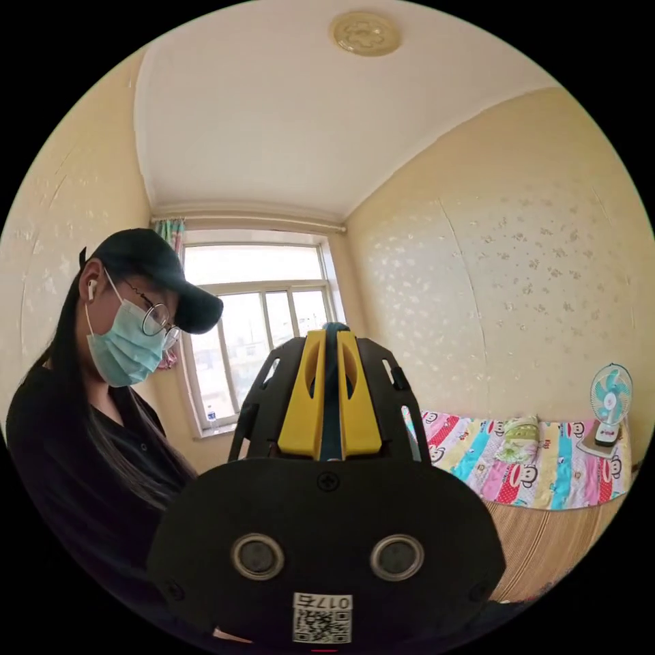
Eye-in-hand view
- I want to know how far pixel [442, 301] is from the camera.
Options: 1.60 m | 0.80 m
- 1.60 m
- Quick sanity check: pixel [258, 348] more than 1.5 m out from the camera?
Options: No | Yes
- Yes
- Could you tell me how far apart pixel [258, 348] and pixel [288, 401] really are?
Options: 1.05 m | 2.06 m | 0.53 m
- 2.06 m
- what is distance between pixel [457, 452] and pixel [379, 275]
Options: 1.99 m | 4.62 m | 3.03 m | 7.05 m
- 1.99 m
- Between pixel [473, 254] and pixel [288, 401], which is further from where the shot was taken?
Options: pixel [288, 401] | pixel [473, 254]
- pixel [473, 254]
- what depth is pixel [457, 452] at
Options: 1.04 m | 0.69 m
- 1.04 m
